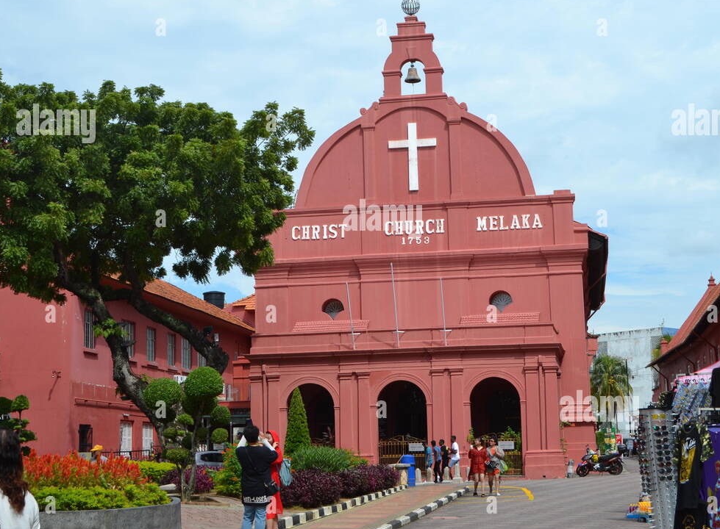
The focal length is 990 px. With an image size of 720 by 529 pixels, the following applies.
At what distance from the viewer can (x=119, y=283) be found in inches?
1336

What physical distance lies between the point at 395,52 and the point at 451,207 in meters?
7.01

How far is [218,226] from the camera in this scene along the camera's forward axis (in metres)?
24.8

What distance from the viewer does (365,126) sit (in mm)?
39789

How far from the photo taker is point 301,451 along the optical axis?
23.8m

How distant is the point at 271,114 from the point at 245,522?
51.5ft

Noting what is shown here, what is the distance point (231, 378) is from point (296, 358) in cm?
1012

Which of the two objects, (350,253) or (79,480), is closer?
(79,480)

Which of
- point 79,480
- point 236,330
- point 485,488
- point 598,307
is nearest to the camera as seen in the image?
point 79,480

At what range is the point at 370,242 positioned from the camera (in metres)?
38.9

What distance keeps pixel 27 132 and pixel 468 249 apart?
1947 centimetres

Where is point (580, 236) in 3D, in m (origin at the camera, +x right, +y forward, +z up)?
(8.47, 37.87, 1.06)

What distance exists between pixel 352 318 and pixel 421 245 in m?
3.90

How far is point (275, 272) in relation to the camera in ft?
130

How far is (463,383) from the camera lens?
34.4 m

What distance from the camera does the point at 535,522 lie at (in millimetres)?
16175

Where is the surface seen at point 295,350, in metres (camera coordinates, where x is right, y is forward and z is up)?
(-2.32, 35.72, -3.10)

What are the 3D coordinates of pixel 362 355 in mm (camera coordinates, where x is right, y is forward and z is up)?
(81, 35296, -3254)

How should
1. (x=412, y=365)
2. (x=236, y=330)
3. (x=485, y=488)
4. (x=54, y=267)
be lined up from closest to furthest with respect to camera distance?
(x=54, y=267), (x=485, y=488), (x=412, y=365), (x=236, y=330)

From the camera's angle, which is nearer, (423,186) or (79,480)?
(79,480)

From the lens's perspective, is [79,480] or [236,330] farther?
[236,330]

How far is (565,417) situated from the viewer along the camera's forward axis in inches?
1443

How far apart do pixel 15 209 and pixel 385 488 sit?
10.9 meters
